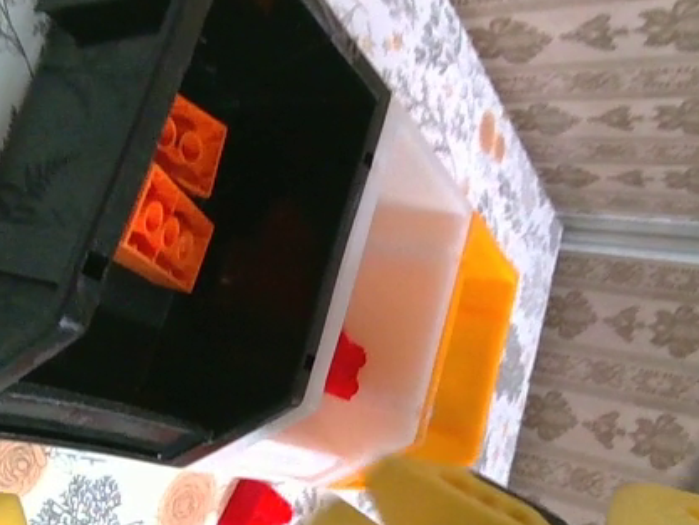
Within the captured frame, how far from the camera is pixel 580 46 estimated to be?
557mm

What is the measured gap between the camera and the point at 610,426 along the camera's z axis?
33.47 inches

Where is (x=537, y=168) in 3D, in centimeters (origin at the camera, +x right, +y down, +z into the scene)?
(22.6, -11.3, 81.0)

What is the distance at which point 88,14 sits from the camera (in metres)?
0.210

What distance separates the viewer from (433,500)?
0.227 metres

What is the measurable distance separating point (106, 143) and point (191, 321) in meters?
0.115

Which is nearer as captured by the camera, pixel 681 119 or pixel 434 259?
pixel 434 259

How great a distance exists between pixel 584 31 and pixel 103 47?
0.441 meters

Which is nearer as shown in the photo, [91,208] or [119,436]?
[91,208]

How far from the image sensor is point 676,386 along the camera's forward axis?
0.832 metres

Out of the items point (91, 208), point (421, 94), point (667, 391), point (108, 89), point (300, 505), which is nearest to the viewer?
point (91, 208)

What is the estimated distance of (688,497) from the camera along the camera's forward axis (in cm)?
8.7

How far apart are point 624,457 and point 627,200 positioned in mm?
321

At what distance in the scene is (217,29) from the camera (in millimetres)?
255

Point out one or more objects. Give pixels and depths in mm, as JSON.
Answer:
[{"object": "white bin", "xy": [416, 262], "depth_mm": 385}, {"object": "black bin", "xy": [15, 235], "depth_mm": 179}, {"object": "yellow-orange bin", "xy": [475, 331], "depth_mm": 480}]

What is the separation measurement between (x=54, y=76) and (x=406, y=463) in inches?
7.19

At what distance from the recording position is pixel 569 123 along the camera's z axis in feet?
2.242

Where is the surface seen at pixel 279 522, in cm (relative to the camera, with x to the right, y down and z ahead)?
(-3.9, 14.4, 35.6)
